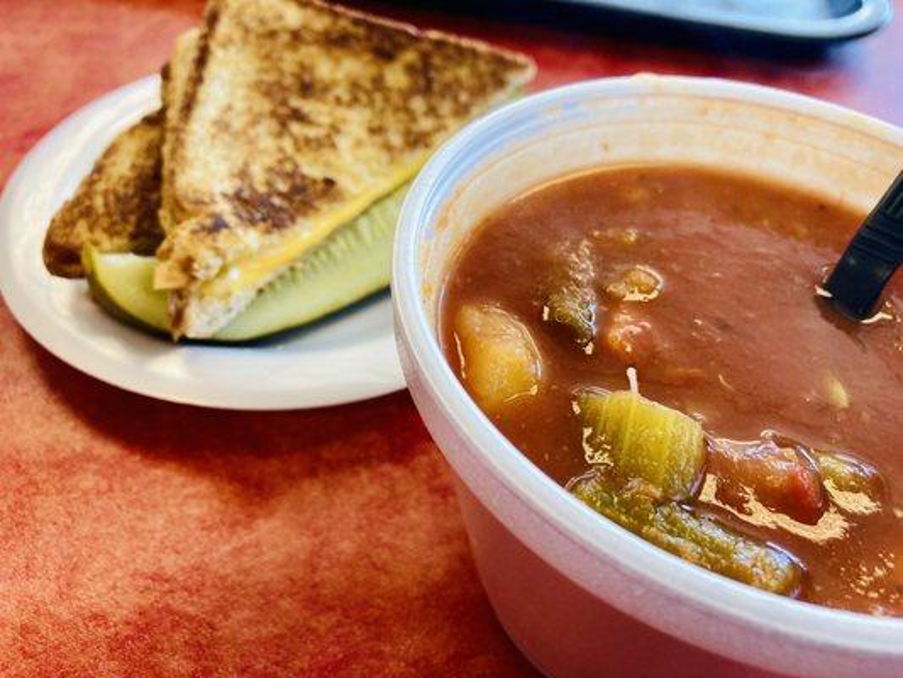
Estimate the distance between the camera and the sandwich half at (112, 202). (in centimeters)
45.5 centimeters
